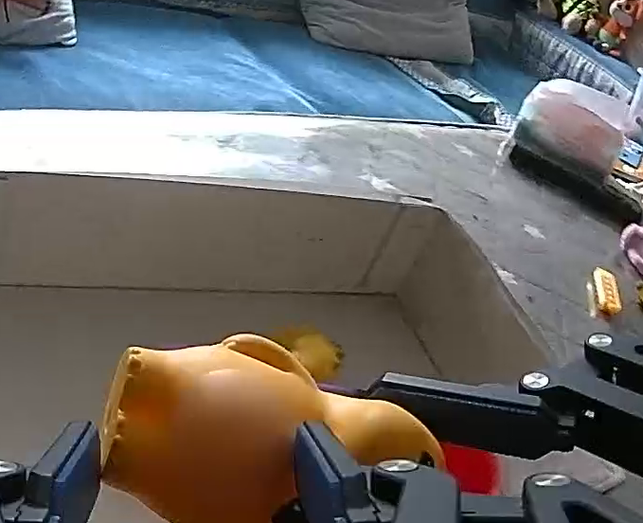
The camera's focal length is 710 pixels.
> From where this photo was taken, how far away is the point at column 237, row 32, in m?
1.739
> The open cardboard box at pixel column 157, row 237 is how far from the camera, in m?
0.339
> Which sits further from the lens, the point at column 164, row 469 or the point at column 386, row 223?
point at column 386, row 223
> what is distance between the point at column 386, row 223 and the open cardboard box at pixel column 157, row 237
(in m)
0.129
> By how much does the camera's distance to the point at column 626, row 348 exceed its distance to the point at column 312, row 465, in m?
0.067
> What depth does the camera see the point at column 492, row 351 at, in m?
0.362
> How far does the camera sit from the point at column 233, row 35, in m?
1.714
